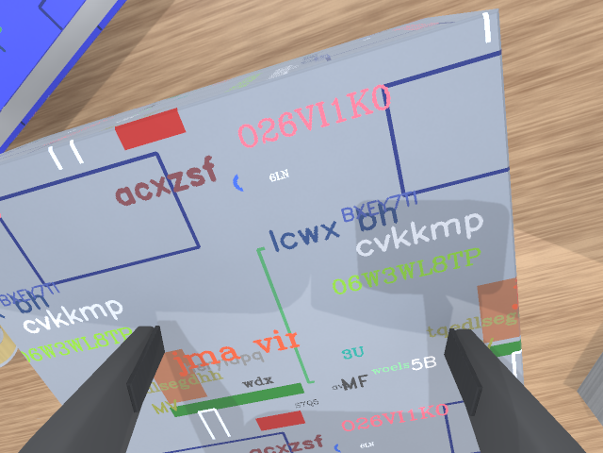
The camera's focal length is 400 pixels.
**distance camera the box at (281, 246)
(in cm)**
11.5 centimetres.

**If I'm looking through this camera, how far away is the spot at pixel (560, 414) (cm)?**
23.8 centimetres.

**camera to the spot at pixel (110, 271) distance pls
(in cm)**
12.1 centimetres.

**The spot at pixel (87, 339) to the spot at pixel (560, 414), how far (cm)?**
26.0 centimetres.

